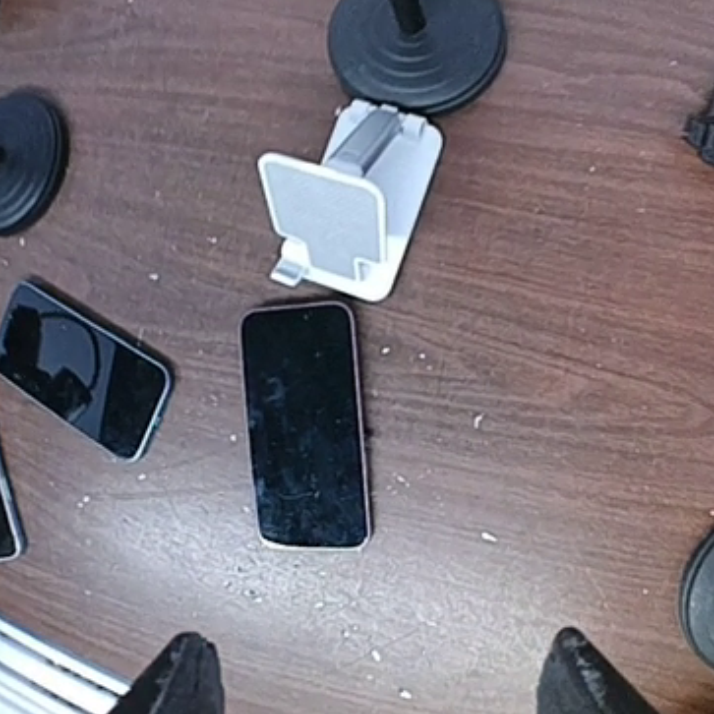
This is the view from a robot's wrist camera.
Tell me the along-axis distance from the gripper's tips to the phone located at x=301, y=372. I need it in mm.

Roughly 278 mm ahead of the tips.

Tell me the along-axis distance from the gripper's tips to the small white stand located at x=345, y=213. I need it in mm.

Roughly 250 mm ahead of the tips.

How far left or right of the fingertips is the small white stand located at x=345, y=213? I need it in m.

It comes to 0.012 m to the left.

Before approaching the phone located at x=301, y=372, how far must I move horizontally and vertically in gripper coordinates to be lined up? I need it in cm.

Go 4.0 cm to the left and 10.3 cm down.

